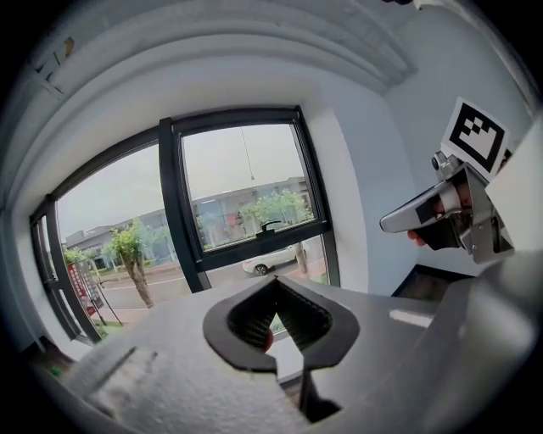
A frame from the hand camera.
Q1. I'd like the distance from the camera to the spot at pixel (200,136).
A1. It's 65.8 cm away.

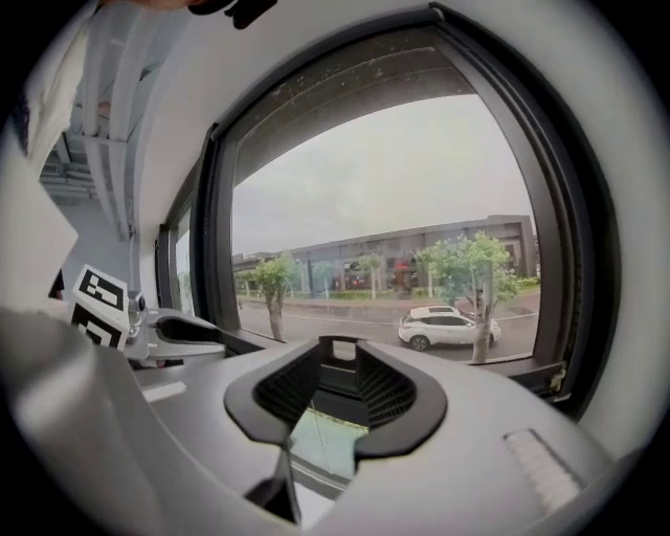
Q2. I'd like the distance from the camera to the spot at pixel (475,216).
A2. It's 17.6 cm away.

